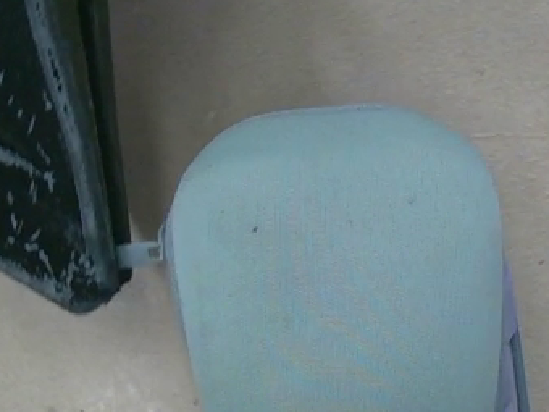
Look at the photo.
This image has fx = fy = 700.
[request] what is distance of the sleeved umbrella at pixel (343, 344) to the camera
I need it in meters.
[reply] 0.123m
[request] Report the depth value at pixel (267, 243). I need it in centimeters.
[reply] 12.9cm
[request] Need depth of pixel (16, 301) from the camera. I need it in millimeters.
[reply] 198mm
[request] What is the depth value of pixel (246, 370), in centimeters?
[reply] 12.5cm
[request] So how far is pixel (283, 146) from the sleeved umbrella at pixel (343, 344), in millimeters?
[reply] 40mm
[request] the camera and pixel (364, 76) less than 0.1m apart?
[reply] no
